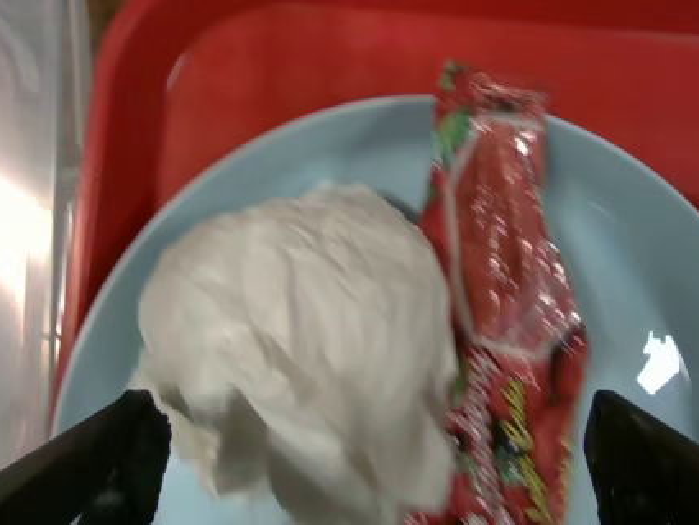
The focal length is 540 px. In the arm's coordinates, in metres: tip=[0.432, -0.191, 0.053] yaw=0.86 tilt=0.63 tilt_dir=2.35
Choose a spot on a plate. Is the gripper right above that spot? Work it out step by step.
Plate: pixel (685, 355)
Where the gripper would land: (373, 414)
Error right in the image ≈ 0.092 m
Error up in the image ≈ 0.008 m
Image right, in the arm's axes = (cos(yaw), sin(yaw)) = (cos(0.86), sin(0.86)) = (0.652, 0.758)
Image up, in the arm's axes = (-sin(yaw), cos(yaw)) = (-0.758, 0.652)
Move = error right × image right + error up × image up = 0.092 × (0.652, 0.758) + 0.008 × (-0.758, 0.652) = (0.054, 0.075) m
New position = tip + move = (0.432, -0.191) + (0.054, 0.075) = (0.486, -0.116) m
Distance to move = √(0.054² + 0.075²) = 0.092 m
Lined up (within 0.02 m)? 0.092 ≥ 0.02, so no
